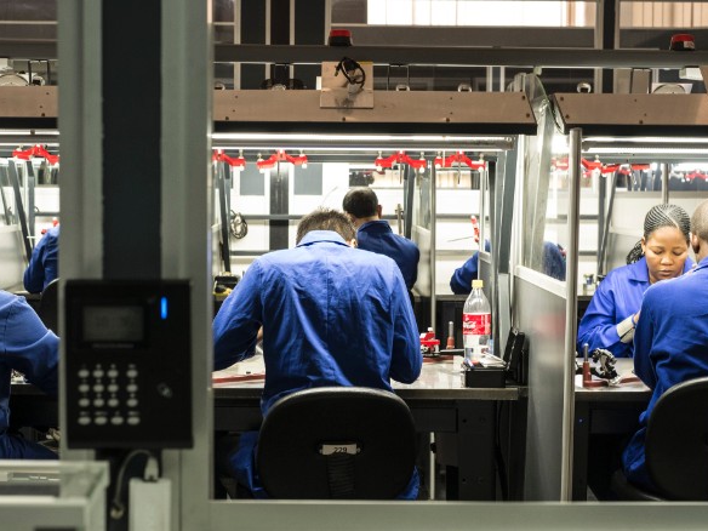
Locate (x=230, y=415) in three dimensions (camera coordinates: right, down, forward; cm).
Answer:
(-39, 48, 311)

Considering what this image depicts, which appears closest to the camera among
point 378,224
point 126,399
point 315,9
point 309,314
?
point 126,399

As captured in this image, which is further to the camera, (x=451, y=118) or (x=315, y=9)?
(x=315, y=9)

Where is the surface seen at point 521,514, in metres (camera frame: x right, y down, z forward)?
(0.23, 0.34, 1.33)

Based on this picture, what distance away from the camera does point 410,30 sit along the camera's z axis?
21.7 ft

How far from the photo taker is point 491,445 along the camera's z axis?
3.22 meters

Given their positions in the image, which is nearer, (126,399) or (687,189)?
(126,399)

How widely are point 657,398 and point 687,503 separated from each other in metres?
1.54

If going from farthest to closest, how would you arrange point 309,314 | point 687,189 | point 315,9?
1. point 687,189
2. point 315,9
3. point 309,314

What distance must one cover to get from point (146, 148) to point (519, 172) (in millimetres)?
2561

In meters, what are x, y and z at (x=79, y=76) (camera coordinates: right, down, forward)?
(-0.36, -0.25, 1.27)

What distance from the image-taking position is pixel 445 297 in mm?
5712

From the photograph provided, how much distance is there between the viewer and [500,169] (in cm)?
389

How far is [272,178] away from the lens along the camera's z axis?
6.48 meters

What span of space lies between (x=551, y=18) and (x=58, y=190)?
5937 mm

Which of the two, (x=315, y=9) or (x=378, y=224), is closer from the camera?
(x=378, y=224)

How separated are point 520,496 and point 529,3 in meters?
4.22

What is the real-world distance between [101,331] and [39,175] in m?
6.37

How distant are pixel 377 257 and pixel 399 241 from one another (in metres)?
2.56

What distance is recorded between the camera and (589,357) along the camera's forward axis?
3564 mm

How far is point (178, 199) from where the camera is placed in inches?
50.4

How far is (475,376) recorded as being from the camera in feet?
10.2

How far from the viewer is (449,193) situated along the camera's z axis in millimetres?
6871
